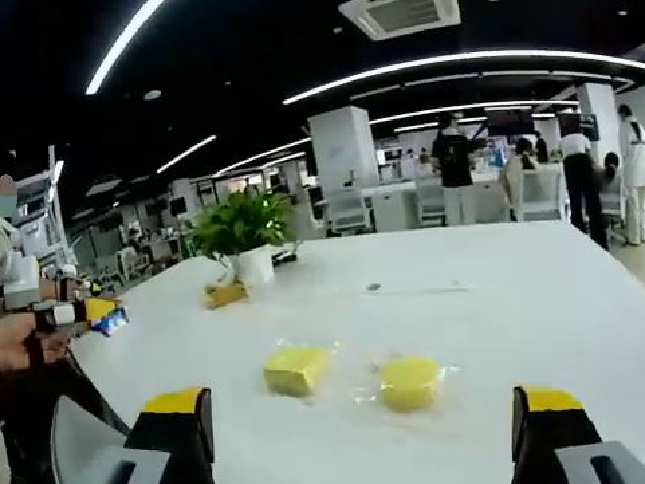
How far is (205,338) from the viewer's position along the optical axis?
2.191 ft

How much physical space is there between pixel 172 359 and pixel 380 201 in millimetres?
3121

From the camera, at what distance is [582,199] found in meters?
1.805

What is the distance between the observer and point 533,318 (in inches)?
15.69

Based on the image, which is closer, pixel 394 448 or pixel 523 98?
pixel 394 448

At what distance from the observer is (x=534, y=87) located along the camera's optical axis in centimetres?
452.8

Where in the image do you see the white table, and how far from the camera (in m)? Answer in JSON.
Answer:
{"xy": [468, 313], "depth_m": 0.490}

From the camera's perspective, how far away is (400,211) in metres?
3.337

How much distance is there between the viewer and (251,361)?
524 millimetres

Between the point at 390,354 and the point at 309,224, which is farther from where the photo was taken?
the point at 309,224

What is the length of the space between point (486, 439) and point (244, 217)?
0.876 meters

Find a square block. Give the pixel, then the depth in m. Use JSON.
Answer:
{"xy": [295, 369], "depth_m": 0.405}

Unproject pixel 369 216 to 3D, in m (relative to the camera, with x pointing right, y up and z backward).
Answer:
(0.586, 0.325, -3.534)

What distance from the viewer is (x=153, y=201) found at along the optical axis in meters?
5.635

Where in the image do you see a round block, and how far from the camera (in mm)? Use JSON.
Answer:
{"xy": [409, 382], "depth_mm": 316}

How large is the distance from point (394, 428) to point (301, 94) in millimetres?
4938

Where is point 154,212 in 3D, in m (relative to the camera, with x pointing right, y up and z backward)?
(-3.846, 0.743, -5.646)

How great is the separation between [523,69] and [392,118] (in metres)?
3.249

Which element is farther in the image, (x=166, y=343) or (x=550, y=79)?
(x=550, y=79)

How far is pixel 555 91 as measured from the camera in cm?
432.2
